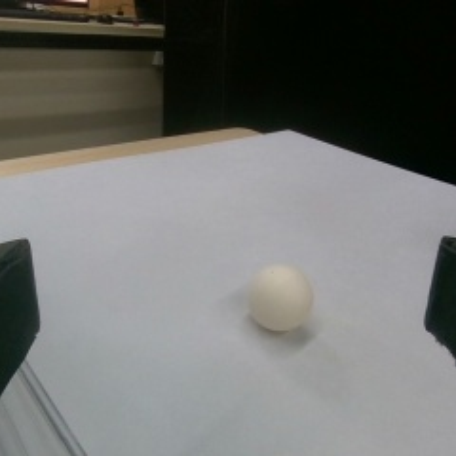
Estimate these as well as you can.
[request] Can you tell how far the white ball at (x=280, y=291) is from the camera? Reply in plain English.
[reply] Its depth is about 23.5 cm.
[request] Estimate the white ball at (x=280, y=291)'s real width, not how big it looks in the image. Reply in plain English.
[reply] Around 3.6 cm, I'd say.
